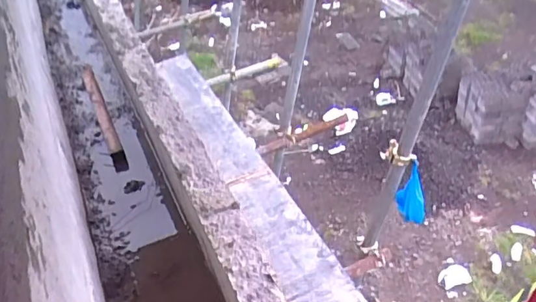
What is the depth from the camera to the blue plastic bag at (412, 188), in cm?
168.9
